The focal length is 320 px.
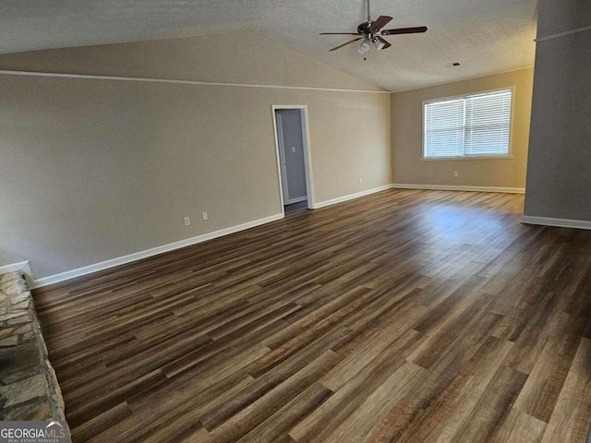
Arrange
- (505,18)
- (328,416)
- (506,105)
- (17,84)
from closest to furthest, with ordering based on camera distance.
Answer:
(328,416), (17,84), (505,18), (506,105)

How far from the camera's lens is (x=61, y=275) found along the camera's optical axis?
13.0 feet

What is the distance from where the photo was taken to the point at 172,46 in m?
4.59

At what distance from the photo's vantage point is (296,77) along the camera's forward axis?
6117 millimetres

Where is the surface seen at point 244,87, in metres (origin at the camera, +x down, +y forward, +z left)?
(-2.30, 5.40, 0.88)

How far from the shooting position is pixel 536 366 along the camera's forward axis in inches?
72.5

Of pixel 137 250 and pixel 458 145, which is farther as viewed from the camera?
pixel 458 145

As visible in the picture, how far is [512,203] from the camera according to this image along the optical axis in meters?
5.86

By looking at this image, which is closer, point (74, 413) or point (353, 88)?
point (74, 413)

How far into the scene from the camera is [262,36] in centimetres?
550

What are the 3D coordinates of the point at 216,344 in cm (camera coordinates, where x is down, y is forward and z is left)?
(91, 234, 59)

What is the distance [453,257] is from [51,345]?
394 cm

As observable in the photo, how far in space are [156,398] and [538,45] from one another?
5703 millimetres

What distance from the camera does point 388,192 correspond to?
8.07m

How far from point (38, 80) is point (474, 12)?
5.51 metres

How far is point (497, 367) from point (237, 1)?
4.07 m

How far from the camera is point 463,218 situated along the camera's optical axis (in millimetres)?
5125

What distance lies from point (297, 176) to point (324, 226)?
2.81 m

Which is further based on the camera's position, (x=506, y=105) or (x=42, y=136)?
(x=506, y=105)

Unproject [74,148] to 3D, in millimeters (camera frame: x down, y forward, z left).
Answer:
(-908, 3910, 2737)

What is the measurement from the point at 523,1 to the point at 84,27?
5019mm

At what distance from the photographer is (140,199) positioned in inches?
177

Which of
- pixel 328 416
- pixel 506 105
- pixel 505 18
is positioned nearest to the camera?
pixel 328 416
